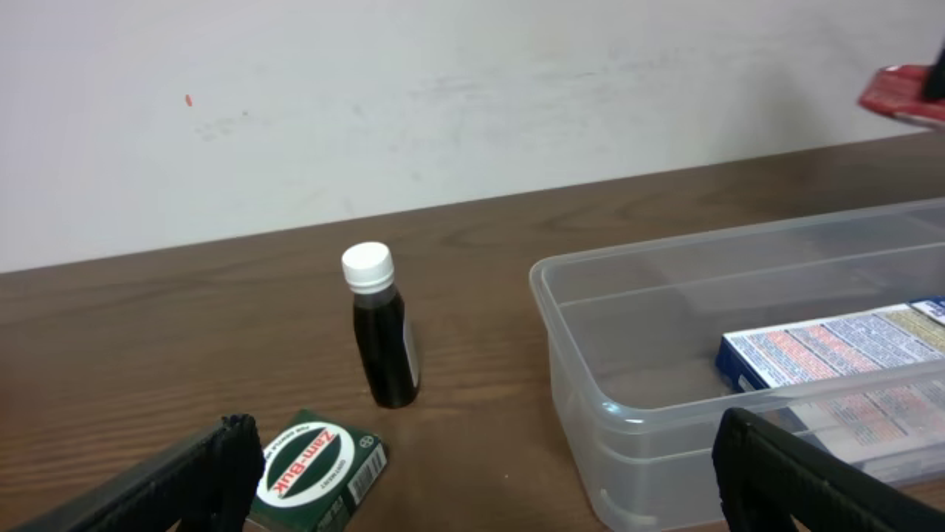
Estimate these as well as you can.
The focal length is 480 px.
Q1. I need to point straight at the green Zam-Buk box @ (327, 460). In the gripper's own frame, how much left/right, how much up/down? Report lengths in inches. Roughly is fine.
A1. 3 inches to the left; 6 inches down

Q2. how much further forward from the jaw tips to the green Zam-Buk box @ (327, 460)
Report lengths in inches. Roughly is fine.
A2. approximately 5 inches

